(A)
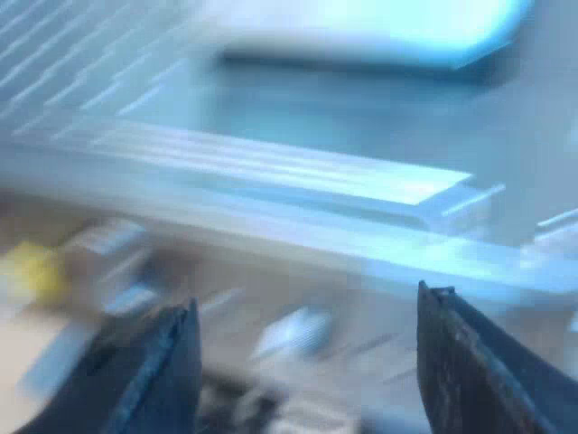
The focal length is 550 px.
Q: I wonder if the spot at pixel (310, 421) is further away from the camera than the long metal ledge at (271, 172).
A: No
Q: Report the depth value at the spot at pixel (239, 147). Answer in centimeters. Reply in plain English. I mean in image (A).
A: Approximately 64.4cm.
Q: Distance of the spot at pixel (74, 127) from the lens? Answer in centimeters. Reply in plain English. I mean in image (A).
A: About 73.0cm.
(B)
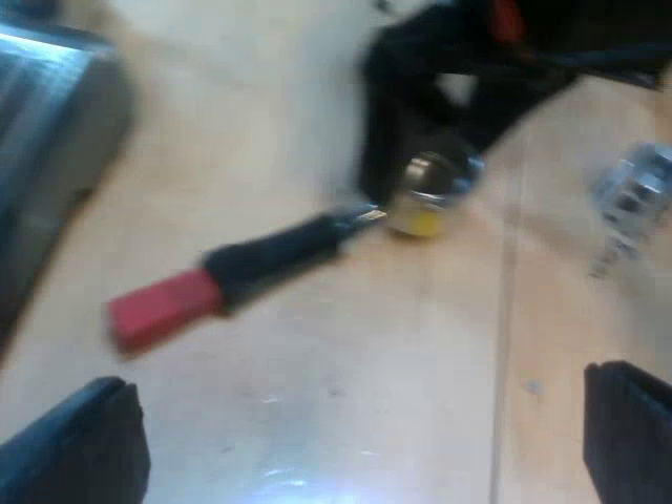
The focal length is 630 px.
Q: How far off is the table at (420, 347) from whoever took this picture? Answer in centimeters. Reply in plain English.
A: Roughly 33.0cm.
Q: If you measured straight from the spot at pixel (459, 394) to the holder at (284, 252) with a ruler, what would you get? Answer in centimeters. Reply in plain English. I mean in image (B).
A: I'd say 11.3cm.
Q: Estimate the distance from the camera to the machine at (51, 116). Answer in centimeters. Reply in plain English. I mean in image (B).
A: Estimated at 30.9cm.
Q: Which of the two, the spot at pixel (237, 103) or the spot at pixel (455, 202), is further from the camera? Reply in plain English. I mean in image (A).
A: the spot at pixel (237, 103)
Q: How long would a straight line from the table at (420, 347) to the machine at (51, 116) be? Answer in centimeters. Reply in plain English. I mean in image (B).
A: Around 21.4cm, point to point.
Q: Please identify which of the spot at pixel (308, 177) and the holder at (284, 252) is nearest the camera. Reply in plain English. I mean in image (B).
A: It looks like the holder at (284, 252) is nearer.
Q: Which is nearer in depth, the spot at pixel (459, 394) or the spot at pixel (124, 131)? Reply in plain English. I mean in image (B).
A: The spot at pixel (459, 394), by the look of it.
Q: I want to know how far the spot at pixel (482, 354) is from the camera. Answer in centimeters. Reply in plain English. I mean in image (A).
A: That's 9.1cm.
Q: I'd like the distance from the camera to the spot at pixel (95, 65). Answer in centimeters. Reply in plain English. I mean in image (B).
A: Close to 33.1cm.
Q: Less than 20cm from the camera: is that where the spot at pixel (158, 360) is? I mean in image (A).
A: Yes
